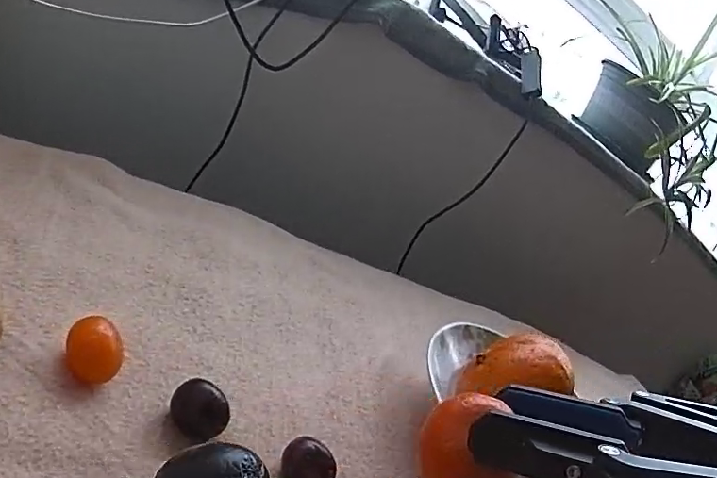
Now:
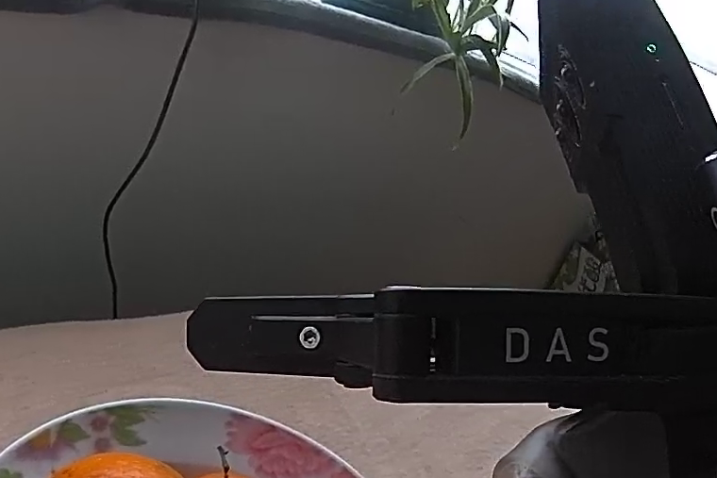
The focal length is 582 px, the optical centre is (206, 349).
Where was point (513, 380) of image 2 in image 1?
moved
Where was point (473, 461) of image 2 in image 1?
hidden
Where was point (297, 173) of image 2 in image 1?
[536, 245]
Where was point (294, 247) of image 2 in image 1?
[512, 299]
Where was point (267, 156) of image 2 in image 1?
[524, 226]
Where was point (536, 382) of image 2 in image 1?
moved
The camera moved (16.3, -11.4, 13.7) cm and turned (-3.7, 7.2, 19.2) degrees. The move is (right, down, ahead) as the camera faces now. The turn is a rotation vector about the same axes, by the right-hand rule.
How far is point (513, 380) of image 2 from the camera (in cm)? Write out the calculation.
In image 1: it moved, so can't triangulate
Depth: about 8.6 cm
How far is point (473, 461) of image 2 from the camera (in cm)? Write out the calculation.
In image 1: hidden, so can't triangulate
Depth: about 30.8 cm
